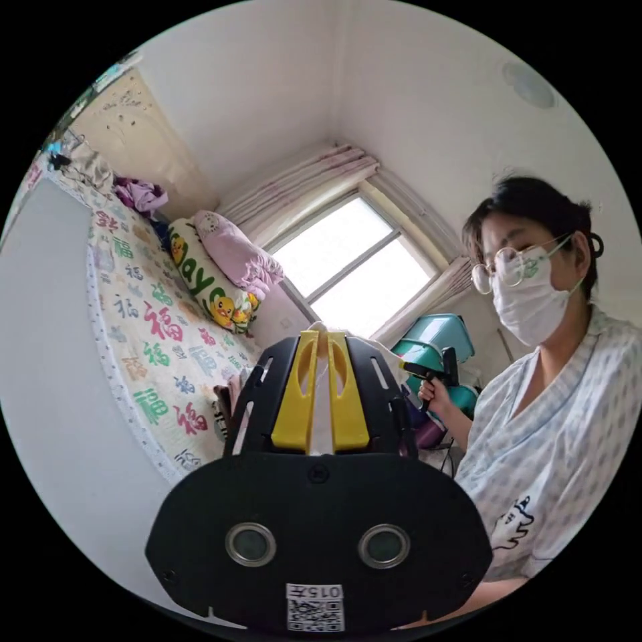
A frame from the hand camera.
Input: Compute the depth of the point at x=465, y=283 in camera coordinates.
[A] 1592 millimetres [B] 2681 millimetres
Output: A
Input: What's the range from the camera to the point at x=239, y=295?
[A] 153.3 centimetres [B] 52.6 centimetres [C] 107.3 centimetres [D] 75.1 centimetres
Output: C
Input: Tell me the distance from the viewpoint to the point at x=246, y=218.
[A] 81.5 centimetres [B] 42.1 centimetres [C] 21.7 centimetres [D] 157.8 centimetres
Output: D
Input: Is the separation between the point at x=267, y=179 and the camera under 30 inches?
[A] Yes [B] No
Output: B
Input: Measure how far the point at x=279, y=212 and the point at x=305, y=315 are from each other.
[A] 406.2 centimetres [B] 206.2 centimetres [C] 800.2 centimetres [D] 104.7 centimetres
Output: D
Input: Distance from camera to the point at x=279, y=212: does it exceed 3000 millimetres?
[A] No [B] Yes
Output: A
